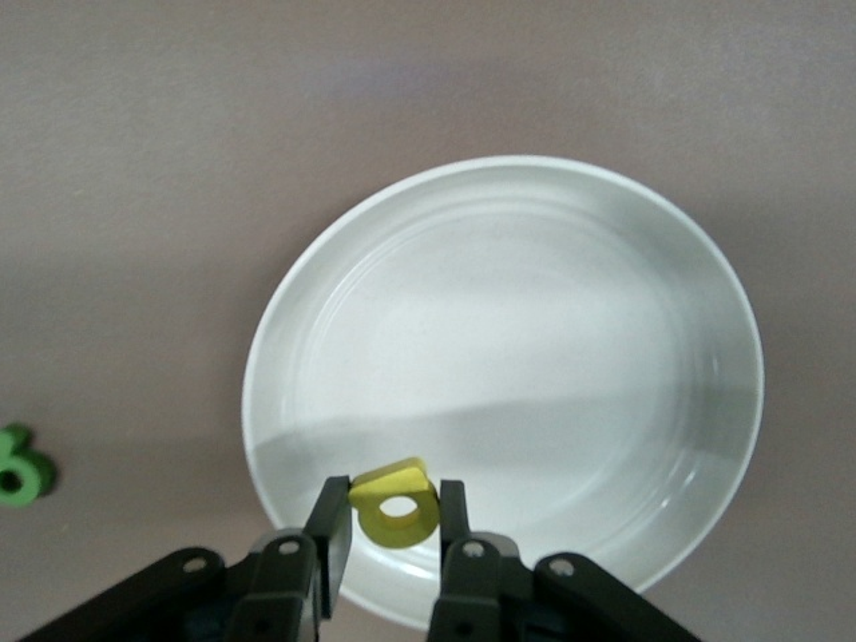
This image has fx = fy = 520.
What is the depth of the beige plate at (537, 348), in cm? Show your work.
Actual span ≈ 18.9 cm
Edge pixels: (264, 315), (762, 403)
Apparent span = √((762 - 264)² + (403 - 315)²) = 506 px
Distance = focal length · actual span / apparent span = 520 · 18.9 / 506 = 19.4 cm
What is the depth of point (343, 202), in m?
0.20
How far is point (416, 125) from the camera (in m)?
0.19
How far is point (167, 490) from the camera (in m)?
0.23
